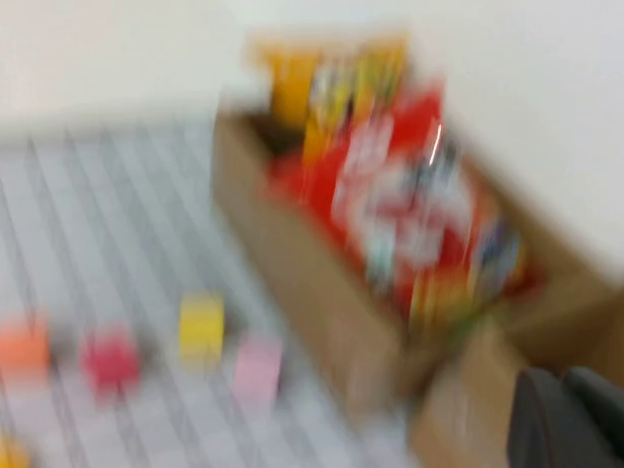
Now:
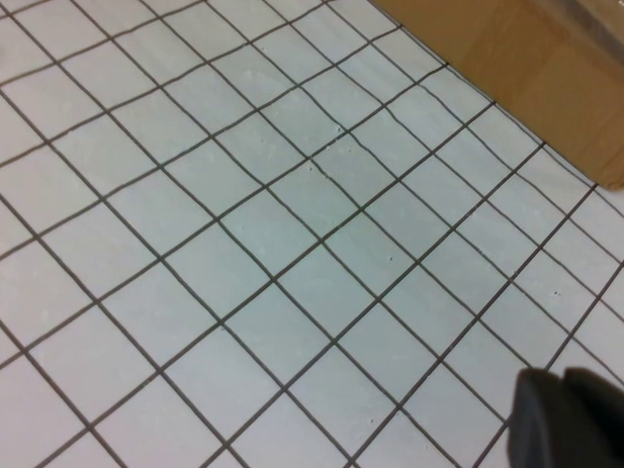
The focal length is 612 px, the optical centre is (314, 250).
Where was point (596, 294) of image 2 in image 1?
out of view
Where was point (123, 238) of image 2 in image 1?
out of view
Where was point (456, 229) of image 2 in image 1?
out of view
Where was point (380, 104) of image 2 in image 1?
out of view
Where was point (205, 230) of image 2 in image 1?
out of view
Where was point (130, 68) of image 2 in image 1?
out of view
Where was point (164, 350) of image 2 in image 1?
out of view
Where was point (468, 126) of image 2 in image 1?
out of view
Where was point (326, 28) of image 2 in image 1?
out of view
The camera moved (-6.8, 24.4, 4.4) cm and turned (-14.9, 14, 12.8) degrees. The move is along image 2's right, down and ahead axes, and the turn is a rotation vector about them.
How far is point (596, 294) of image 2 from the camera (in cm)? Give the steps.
In image 1: out of view, so can't triangulate
Depth ≈ 39.8 cm
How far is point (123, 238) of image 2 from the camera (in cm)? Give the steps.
In image 1: out of view, so can't triangulate
Depth ≈ 33.0 cm
